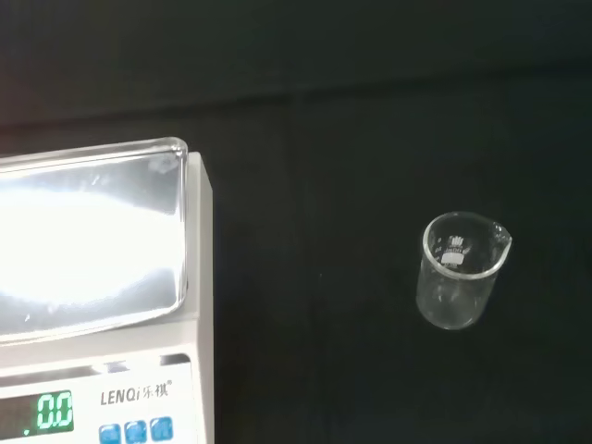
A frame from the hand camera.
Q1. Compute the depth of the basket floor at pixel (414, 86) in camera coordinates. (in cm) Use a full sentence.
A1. This photo doesn't show any basket floor.

Q2. Which one is deeper in the image, pixel (547, 188) or pixel (191, 250)? Use a full sentence.
A2. Of pixel (191, 250) and pixel (547, 188), the one farther from the camera is pixel (547, 188).

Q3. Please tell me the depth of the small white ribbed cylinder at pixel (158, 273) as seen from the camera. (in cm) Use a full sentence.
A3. I can't find the small white ribbed cylinder in this picture.

